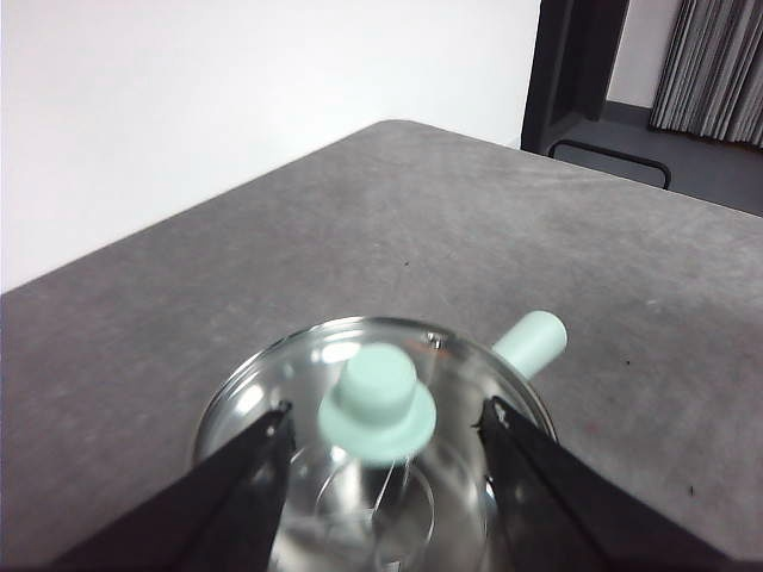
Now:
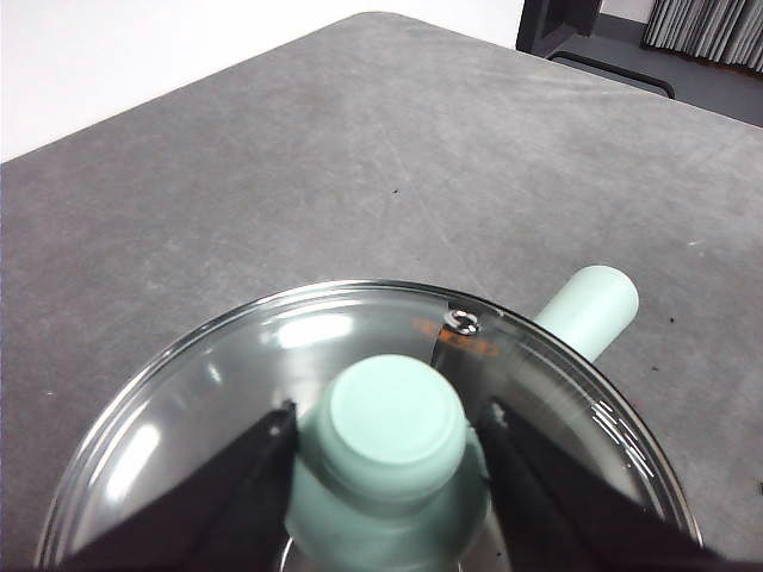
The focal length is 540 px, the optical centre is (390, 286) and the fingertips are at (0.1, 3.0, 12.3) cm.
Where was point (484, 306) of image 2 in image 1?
[446, 331]
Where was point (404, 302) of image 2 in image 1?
[396, 331]
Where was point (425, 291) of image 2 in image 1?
[410, 323]
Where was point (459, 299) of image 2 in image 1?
[432, 328]
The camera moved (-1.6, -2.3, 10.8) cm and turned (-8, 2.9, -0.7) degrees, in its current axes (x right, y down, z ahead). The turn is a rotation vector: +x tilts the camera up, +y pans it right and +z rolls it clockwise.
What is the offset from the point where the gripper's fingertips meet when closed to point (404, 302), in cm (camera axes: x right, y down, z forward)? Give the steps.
In image 1: (396, 331)
Lens distortion: small
With the camera's turn undone = (396, 331) rotated by (8, -2.9, 0.7) degrees = (369, 255)
Shift in y = 255 - 302 = -47 px
Pixels from centre = 255 - 286 = -31 px
Depth = (focal length × move down - pixels from centre × move ahead) / shift = (540 × (-2.3) - (-31) × 10.8) / (-47) = (-1242 - (-334.8)) / (-47) = -907.2 / (-47) = 19.3 cm
Right of the camera = (x - centre x) × depth / focal length = (404 - 390) × 19.3 / 540 = 0.5 cm
Down from the camera = (y - centre y) × depth / focal length = (302 - 286) × 19.3 / 540 = 0.6 cm
Offset = (right, down, depth) - fingertips = (0.5, 0.6, 19.3) - (0.1, 3.0, 12.3) = (0.4, -2.4, 7.0) cm
Between the fingers? no
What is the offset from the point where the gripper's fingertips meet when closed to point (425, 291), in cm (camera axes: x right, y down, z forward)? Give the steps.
In image 1: (410, 323)
Lens distortion: small
With the camera's turn undone = (410, 323) rotated by (8, -2.9, 0.7) degrees = (383, 248)
Shift in y = 248 - 291 = -43 px
Pixels from centre = 248 - 286 = -38 px
Depth = (focal length × move down - pixels from centre × move ahead) / shift = (540 × (-2.3) - (-38) × 10.8) / (-43) = (-1242 - (-410.4)) / (-43) = -831.6 / (-43) = 19.3 cm
Right of the camera = (x - centre x) × depth / focal length = (425 - 390) × 19.3 / 540 = 1.3 cm
Down from the camera = (y - centre y) × depth / focal length = (291 - 286) × 19.3 / 540 = 0.2 cm
Offset = (right, down, depth) - fingertips = (1.3, 0.2, 19.3) - (0.1, 3.0, 12.3) = (1.2, -2.8, 7.0) cm
Between the fingers? no
